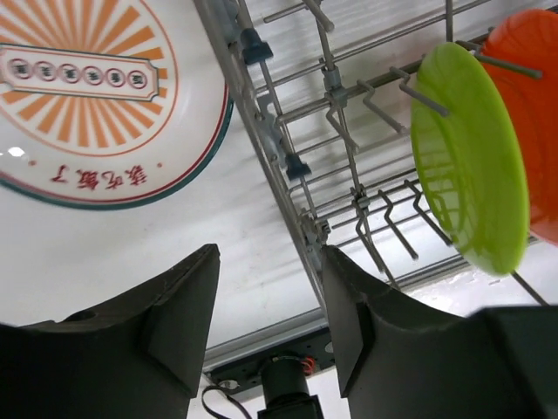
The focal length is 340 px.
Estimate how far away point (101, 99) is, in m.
0.239
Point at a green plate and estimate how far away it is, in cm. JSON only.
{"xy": [470, 166], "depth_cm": 17.9}
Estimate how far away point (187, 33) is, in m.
0.225
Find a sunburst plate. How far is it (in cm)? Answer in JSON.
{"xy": [87, 96], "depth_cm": 23.6}
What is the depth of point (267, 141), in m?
0.211
